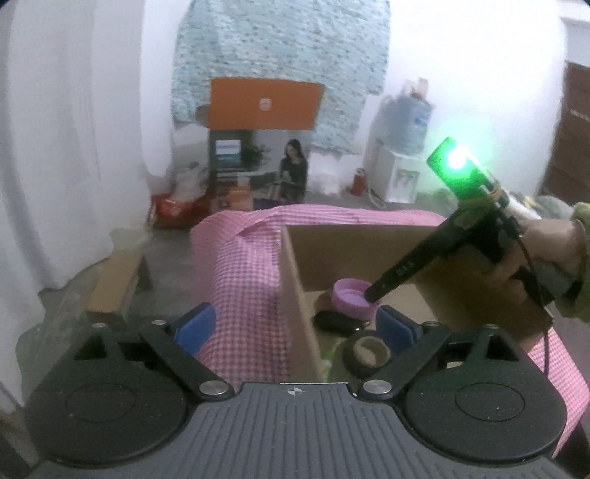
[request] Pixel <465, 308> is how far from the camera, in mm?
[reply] 373 millimetres
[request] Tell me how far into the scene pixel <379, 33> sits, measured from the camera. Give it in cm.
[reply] 132 centimetres
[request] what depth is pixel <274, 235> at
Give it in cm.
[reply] 49 centimetres
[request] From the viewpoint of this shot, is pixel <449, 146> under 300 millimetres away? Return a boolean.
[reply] True
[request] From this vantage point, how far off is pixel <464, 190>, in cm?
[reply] 20 centimetres
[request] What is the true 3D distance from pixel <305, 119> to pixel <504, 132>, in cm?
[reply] 193 centimetres
